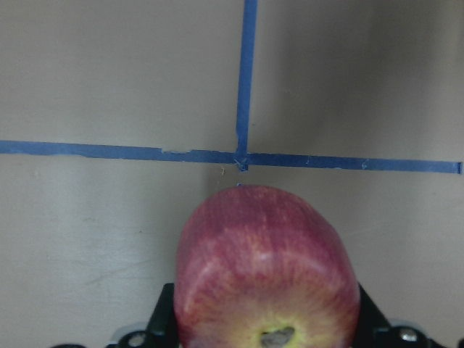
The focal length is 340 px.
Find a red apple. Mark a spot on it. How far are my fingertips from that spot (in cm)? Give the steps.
Where the fingertips would meet: pixel (260, 295), depth ~ 16.0 cm
Red apple: pixel (266, 279), depth ~ 11.8 cm
Forward = object depth - fingertip depth = 11.8 - 16.0 = -4.2 cm
Right of the fingertips ~ -0.1 cm
Down from the fingertips ~ -2.1 cm
Distance = sqrt(forward**2 + right**2 + down**2) = sqrt((-4.2)**2 + (-0.1)**2 + (-2.1)**2) = 4.7 cm
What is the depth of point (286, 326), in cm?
12.3
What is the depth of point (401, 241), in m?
0.303
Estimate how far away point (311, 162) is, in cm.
28.0
